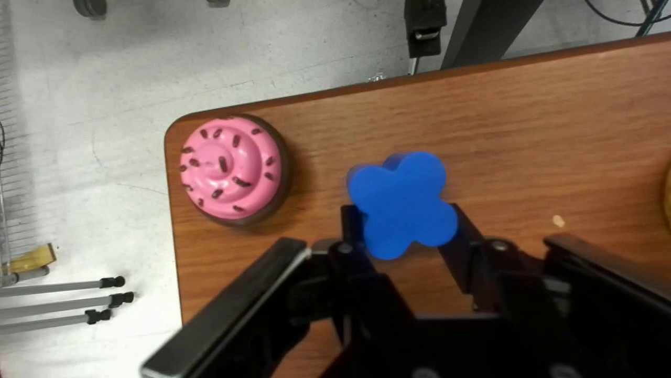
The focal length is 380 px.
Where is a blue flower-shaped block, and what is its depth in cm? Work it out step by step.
Location: (394, 189)
Endpoints: (389, 156), (414, 241)
Size in pixels = √((414 − 389)² + (241 − 156)²) = 89 px
Real size ≈ 4.0 cm
Distance from the camera = focal length × real size ÷ size in pixels = 380 × 4.0 ÷ 89 = 17.1 cm
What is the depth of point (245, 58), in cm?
99.8
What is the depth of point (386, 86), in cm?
19.8
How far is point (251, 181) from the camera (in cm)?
16.5
